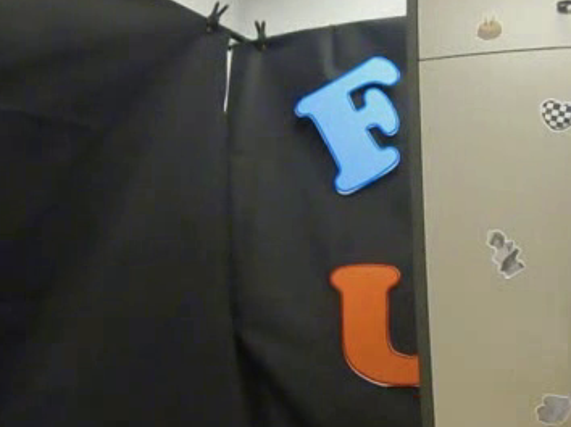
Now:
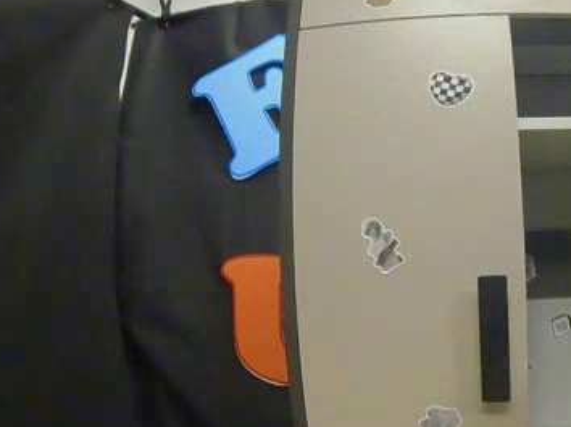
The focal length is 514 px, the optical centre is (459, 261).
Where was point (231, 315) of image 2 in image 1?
[339, 320]
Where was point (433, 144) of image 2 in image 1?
[547, 164]
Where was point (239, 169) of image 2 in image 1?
[345, 185]
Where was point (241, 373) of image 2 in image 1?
[347, 374]
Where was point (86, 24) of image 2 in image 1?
[187, 47]
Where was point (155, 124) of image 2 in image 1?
[260, 143]
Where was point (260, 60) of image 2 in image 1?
[359, 81]
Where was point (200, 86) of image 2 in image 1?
[302, 106]
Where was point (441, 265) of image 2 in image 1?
[556, 270]
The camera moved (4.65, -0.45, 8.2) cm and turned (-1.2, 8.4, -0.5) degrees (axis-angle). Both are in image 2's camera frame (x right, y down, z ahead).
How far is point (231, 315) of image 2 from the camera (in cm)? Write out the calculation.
Same point in image 1: (339, 320)
Lens distortion: too large to triangulate
Estimated depth ≈ 102.0 cm
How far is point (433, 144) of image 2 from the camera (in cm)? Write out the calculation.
Same point in image 1: (547, 164)
Lens distortion: too large to triangulate
Estimated depth ≈ 53.6 cm
